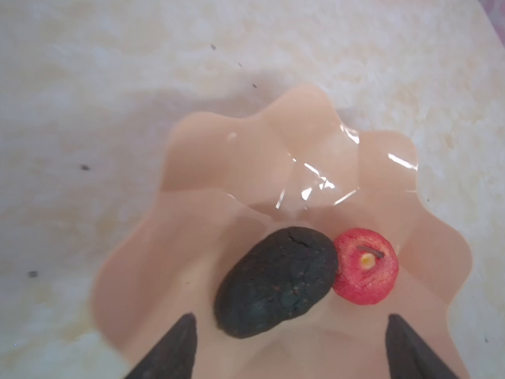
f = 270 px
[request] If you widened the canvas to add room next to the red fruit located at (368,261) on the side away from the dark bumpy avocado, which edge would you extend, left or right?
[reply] right
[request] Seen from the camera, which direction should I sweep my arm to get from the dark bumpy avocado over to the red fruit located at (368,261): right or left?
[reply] right
